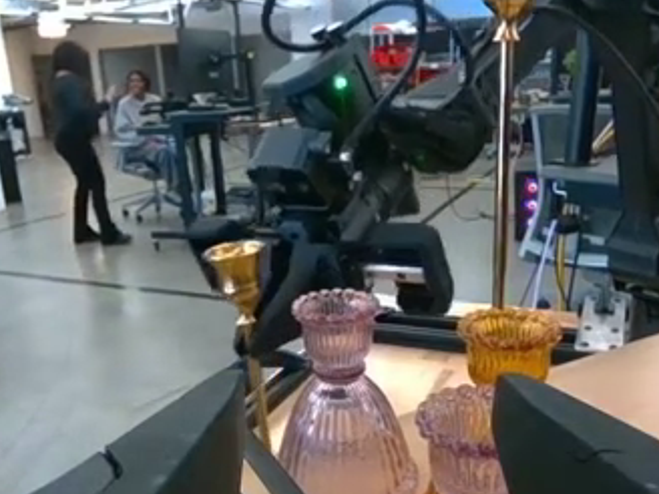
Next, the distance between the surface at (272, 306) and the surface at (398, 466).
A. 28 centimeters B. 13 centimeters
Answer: B
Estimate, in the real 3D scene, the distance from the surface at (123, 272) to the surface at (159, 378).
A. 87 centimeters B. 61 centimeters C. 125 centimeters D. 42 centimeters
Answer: C
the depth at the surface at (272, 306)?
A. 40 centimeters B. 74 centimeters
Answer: A
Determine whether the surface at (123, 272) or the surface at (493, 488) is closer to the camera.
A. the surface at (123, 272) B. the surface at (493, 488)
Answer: B
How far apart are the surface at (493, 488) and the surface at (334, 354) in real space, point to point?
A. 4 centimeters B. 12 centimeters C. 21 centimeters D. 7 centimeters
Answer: B
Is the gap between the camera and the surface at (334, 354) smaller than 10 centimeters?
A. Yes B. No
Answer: B
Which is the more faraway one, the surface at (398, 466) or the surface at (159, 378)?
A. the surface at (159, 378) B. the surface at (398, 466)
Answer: A
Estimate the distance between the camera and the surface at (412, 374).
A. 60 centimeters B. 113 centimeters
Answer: A
